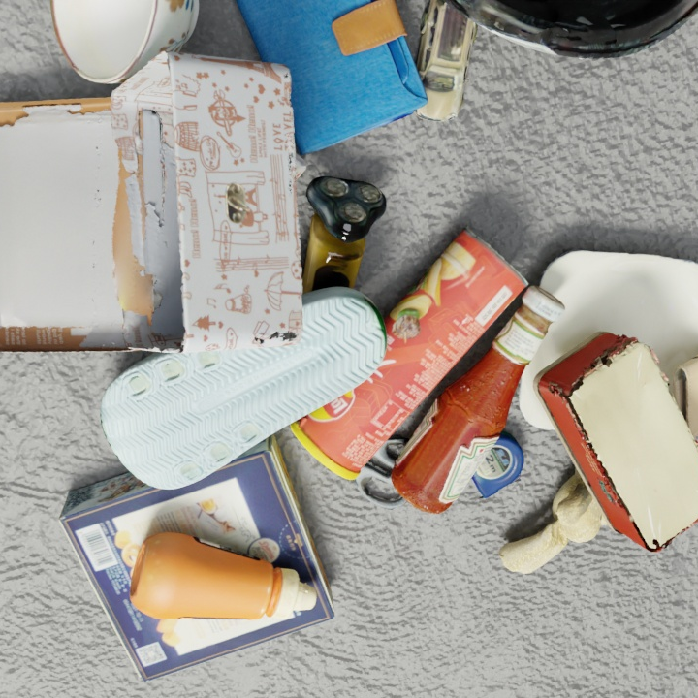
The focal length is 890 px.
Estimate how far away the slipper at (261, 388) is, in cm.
69.0
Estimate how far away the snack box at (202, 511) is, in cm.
76.8
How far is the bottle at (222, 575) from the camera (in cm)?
72.3
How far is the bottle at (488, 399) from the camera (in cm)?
73.1
